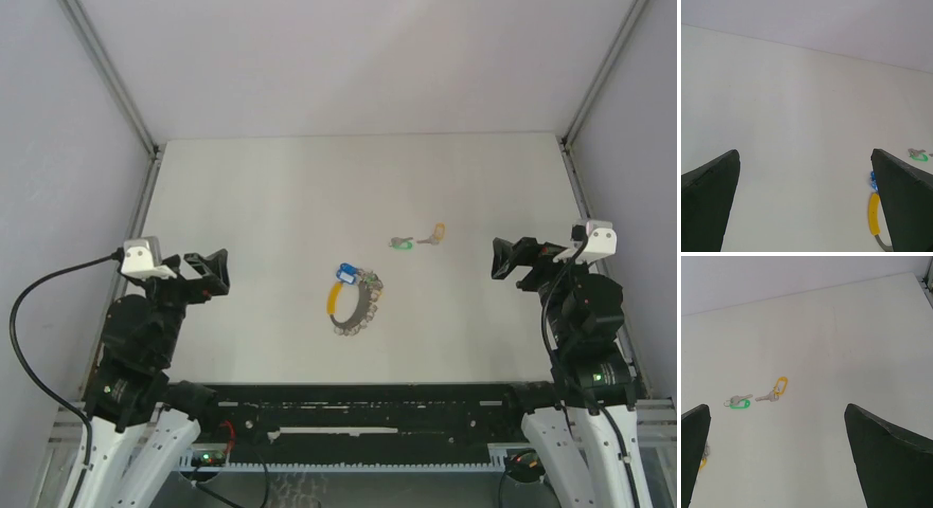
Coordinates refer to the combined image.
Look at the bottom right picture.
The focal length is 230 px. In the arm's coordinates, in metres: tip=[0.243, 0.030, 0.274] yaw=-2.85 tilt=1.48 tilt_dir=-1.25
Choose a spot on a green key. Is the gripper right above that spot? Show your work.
Green key: at (738, 402)
Where the gripper would land: (821, 481)
Gap right in the picture ≈ -0.166 m
Gap up in the picture ≈ 0.171 m
Picture right, in the arm's axes = (cos(yaw), sin(yaw)) = (cos(-2.85), sin(-2.85)) = (-0.958, -0.287)
Picture up, in the arm's axes = (-sin(yaw), cos(yaw)) = (0.287, -0.958)
Move = gap right × picture right + gap up × picture up = -0.166 × (-0.958, -0.287) + 0.171 × (0.287, -0.958) = (0.208, -0.116) m
New position = tip + move = (0.243, 0.030) + (0.208, -0.116) = (0.451, -0.086) m
Length of the move = √(0.208² + (-0.116)²) = 0.238 m
Lined up (within 0.02 m)? 0.238 ≥ 0.02, so no
